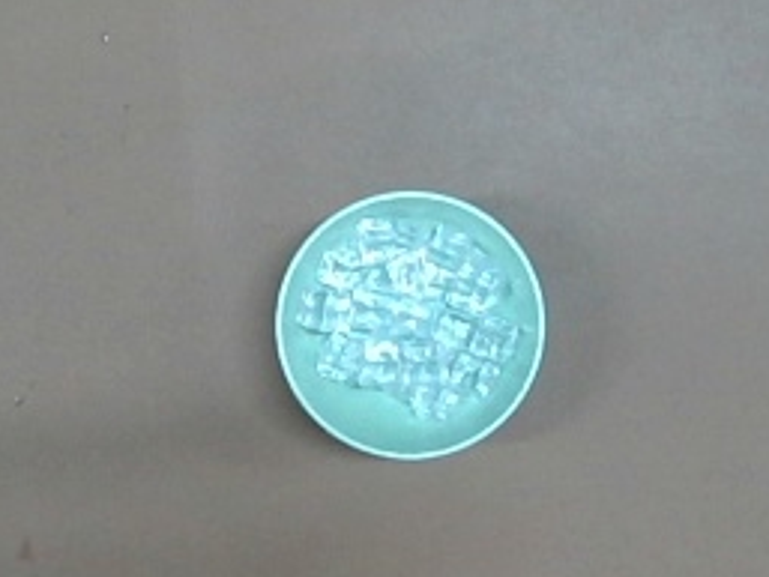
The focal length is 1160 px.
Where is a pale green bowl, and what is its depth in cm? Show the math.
Pixel: (369, 420)
Edges: (276, 325), (543, 325)
Size in pixels = 543 - 276 = 267 px
Physical size ~ 13.4 cm
Depth = focal length * physical size / size in pixels = 1160 * 13.4 / 267 = 58.2 cm
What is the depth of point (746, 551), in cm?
64.5
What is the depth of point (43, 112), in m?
0.613
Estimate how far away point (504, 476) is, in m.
0.640
